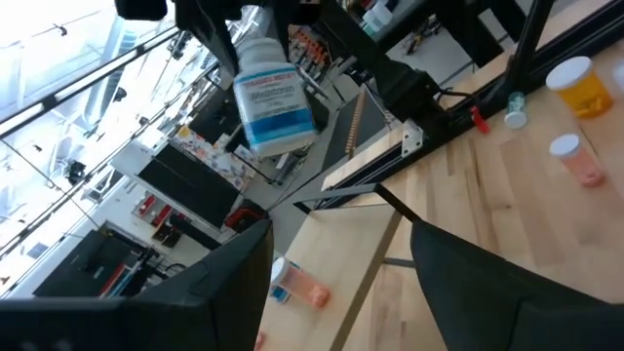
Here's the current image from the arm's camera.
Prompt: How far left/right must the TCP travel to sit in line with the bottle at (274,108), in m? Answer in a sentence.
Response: The lateral offset of the bottle at (274,108) from the gripper fingertips is 0.043 m to the left.

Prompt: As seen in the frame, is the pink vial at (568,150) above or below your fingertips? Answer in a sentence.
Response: In the frame, the pink vial at (568,150) is above the fingertips.

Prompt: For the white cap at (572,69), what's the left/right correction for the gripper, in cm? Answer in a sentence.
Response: I need to move sideways to line up with the white cap at (572,69), and the move is 28.8 cm to the right.

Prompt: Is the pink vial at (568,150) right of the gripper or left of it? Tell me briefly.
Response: The pink vial at (568,150) lies to the gripper's right.

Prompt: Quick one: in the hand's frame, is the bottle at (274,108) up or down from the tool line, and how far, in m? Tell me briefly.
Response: Go 0.022 m up.

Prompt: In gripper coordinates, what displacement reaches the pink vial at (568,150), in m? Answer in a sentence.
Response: Move the gripper 0.240 m to the right, 0.024 m down and 0.204 m forward.

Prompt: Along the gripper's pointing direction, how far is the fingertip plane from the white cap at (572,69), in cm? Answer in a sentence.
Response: Projected onto the approach axis, the distance from the fingertips to the white cap at (572,69) comes to 28.8 cm.

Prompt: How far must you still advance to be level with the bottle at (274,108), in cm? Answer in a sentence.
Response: The bottle at (274,108) lies ahead of the gripper tips, along the gripper axis, by 16.0 cm.

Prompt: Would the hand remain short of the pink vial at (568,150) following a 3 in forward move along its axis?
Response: yep

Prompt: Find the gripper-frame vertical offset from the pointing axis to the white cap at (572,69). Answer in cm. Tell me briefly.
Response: Go 5.0 cm up.

